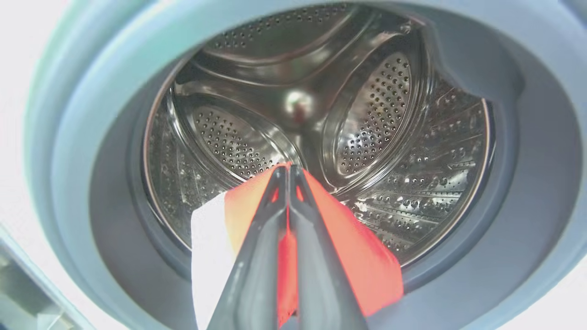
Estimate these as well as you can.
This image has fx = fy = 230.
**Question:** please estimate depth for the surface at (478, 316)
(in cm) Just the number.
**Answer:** 18.3

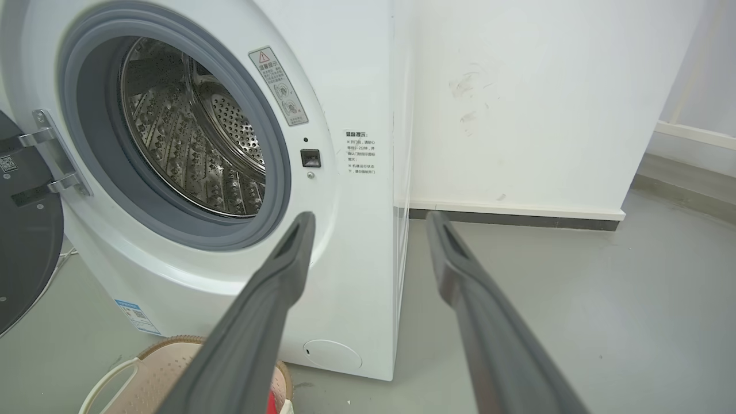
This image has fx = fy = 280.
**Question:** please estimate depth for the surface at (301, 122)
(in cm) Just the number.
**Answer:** 31.6

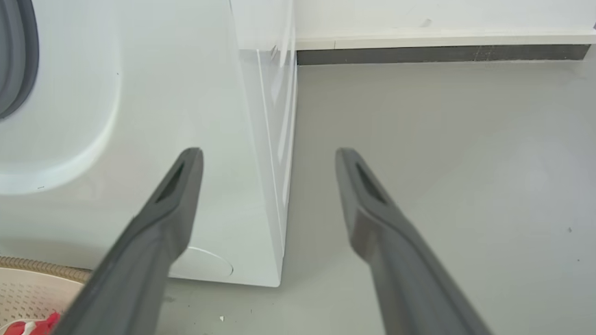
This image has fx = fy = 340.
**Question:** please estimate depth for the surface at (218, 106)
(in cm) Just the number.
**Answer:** 22.7

